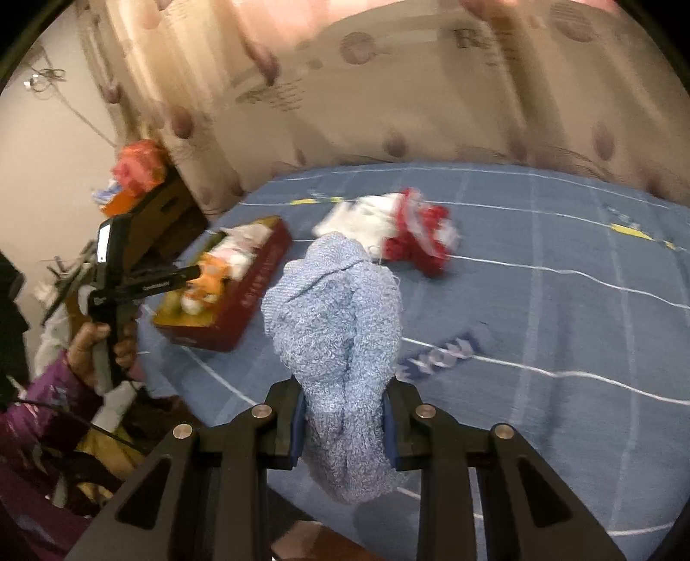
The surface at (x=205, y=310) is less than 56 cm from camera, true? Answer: Yes
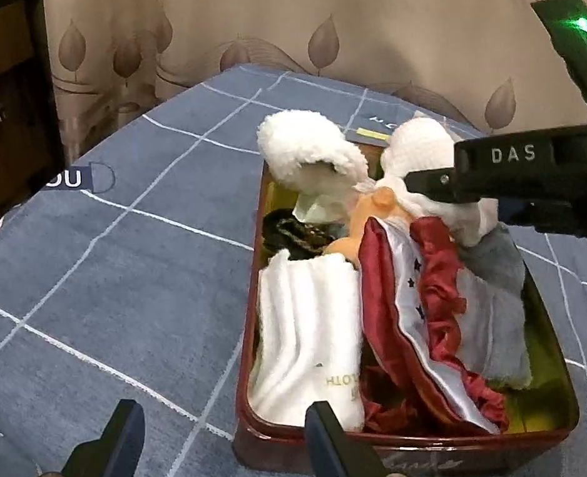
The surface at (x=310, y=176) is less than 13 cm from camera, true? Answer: No
